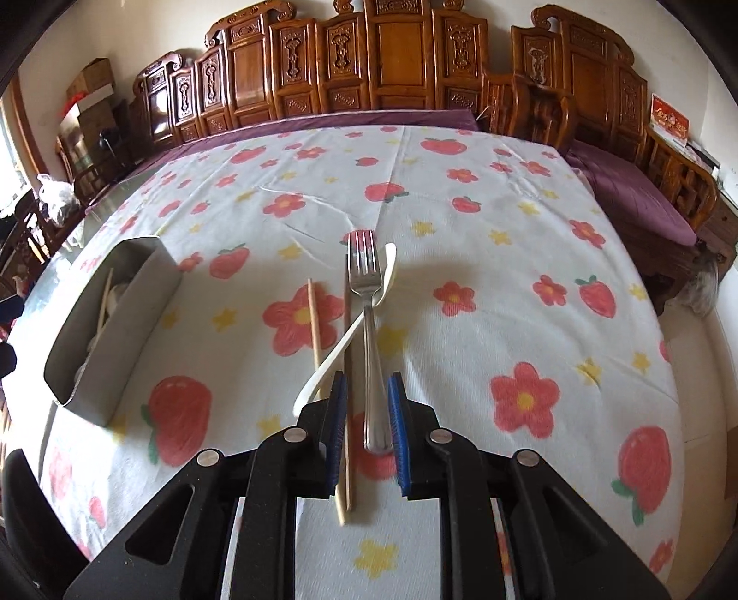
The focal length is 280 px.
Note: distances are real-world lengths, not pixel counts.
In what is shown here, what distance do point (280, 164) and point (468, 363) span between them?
0.428m

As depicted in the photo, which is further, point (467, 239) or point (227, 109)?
point (227, 109)

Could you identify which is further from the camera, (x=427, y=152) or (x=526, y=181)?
(x=427, y=152)

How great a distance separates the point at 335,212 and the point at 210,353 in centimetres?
20.3

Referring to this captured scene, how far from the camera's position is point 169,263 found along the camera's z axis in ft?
0.823

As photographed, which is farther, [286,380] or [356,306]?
[356,306]

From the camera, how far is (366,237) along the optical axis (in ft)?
0.905

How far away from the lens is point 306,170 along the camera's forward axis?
0.392 m

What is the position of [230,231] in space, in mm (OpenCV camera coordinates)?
(-170, -100, 315)

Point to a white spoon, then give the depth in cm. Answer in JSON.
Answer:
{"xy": [344, 342], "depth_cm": 19.9}

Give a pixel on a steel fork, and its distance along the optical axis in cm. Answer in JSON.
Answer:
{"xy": [365, 286], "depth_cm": 23.3}

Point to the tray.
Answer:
(116, 342)

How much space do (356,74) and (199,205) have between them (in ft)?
3.176

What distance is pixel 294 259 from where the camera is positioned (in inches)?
10.61

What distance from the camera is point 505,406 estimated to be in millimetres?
169

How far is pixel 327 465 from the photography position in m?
0.069

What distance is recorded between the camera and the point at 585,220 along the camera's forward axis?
28.0cm

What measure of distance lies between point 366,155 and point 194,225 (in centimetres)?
28.4

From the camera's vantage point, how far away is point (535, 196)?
1.024 ft

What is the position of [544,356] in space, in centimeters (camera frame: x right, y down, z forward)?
(13.6, 3.4, 18.6)
